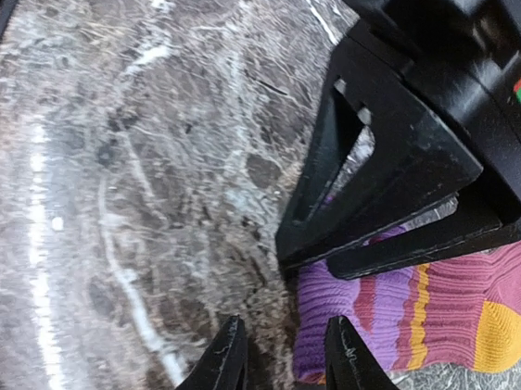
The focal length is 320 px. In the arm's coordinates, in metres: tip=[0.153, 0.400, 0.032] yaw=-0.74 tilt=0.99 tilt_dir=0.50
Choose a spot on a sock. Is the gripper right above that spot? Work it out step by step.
Sock: pixel (460, 310)
Going straight down, the gripper lands at: (262, 327)
Offset right in the picture ≈ 0.116 m
Offset up in the picture ≈ -0.001 m
Picture right, in the arm's axes = (cos(yaw), sin(yaw)) = (cos(-0.74), sin(-0.74)) = (0.738, -0.674)
Picture up, in the arm's axes = (-sin(yaw), cos(yaw)) = (0.674, 0.738)
Move = offset right × picture right + offset up × picture up = 0.116 × (0.738, -0.674) + (-0.001) × (0.674, 0.738) = (0.085, -0.079) m
Target = tip + move = (0.153, 0.400) + (0.085, -0.079) = (0.238, 0.321) m
Length of the move = √(0.085² + (-0.079)²) = 0.116 m
Lined up (within 0.02 m)? 0.116 ≥ 0.02, so no
